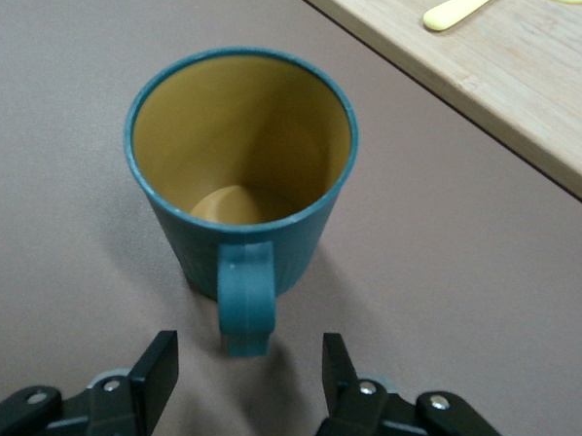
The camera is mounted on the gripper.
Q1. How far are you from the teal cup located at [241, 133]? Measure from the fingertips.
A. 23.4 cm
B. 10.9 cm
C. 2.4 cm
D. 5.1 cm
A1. B. 10.9 cm

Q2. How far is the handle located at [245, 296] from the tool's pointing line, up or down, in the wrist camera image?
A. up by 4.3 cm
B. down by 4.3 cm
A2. A. up by 4.3 cm

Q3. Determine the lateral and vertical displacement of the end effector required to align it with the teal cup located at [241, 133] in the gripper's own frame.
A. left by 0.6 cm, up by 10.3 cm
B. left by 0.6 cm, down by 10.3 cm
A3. A. left by 0.6 cm, up by 10.3 cm

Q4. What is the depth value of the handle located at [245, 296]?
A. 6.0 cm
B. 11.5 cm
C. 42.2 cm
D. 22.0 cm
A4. B. 11.5 cm

